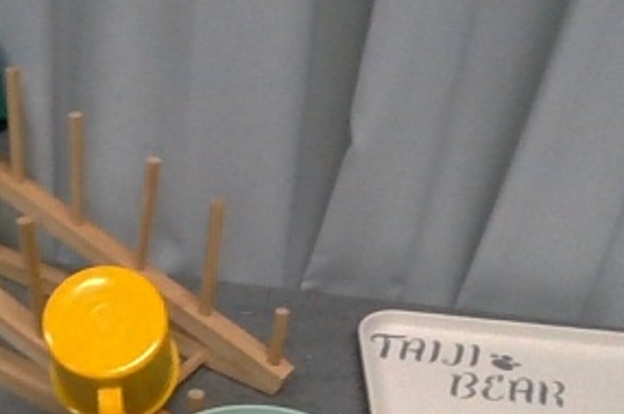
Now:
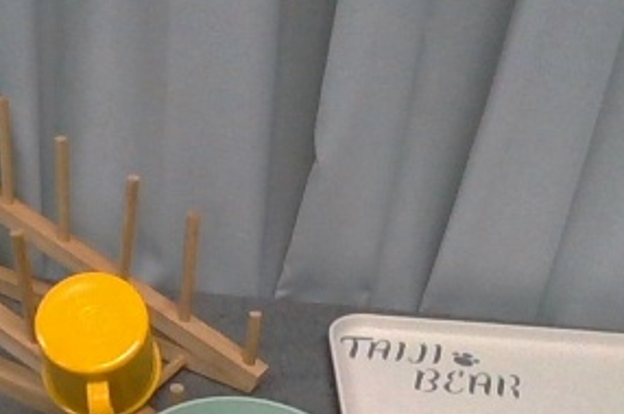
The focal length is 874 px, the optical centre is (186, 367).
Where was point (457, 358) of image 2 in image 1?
[495, 361]
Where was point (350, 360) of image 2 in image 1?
[381, 361]
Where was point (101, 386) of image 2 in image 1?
[114, 392]
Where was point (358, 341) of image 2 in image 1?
[390, 339]
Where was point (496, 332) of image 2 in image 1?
[539, 333]
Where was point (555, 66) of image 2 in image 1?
[618, 47]
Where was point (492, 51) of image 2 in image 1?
[548, 29]
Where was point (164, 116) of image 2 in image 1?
[188, 93]
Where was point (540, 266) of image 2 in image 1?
[587, 264]
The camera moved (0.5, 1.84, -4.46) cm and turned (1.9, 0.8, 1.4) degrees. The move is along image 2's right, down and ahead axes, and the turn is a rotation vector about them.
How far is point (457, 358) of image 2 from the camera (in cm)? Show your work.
Match in image 1: (495, 361)
Lens distortion: small
With the camera's turn undone = (495, 361) rotated by (-1.9, -0.8, -1.4) degrees = (482, 383)
Shift in x = 482 - 457 = 25 px
Pixels from centre = 482 - 186 = 296 px
Depth = (focal length · move right - pixels from centre · move ahead) / shift = (874 · 0.5 - 296 · (-4.46)) / 25 = (437 - (-1320.16)) / 25 = 1757.16 / 25 = 70.3 cm
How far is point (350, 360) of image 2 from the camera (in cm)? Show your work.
Match in image 1: (381, 361)
Lens distortion: small
With the camera's turn undone = (381, 361) rotated by (-1.9, -0.8, -1.4) degrees = (368, 385)
Shift in y = 385 - 360 = 25 px
Pixels from centre = 385 - 367 = 18 px
Depth = (focal length · move down - pixels from centre · move ahead) / shift = (874 · 1.84 - 18 · (-4.46)) / 25 = (1608.16 - (-80.28)) / 25 = 1688.44 / 25 = 67.5 cm
